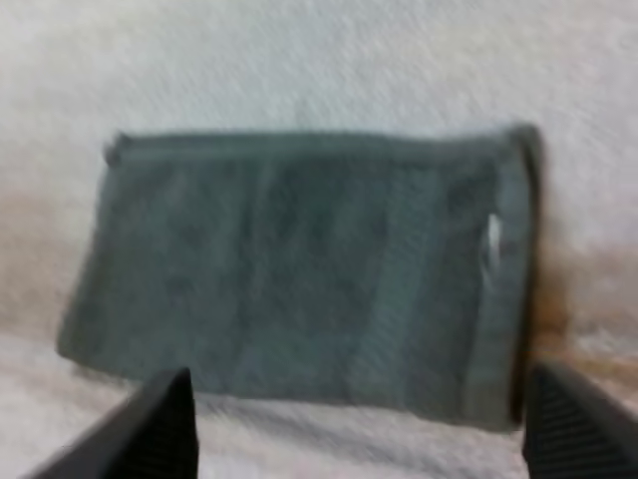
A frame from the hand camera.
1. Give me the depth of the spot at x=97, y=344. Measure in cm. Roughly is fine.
Its depth is about 40 cm.
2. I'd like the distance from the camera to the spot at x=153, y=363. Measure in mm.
About 371 mm.
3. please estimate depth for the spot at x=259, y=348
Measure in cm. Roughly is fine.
33 cm.
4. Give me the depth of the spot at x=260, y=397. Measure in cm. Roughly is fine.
Close to 33 cm.
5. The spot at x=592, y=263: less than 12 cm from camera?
No.
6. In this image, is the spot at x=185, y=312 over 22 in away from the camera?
No.
